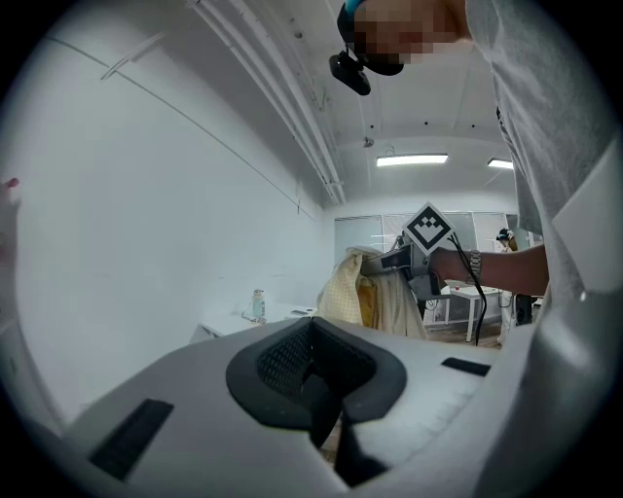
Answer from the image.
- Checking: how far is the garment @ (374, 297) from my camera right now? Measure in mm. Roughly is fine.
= 278
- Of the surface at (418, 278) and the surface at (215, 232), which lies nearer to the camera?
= surface at (418, 278)
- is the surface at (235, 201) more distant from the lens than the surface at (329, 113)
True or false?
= false
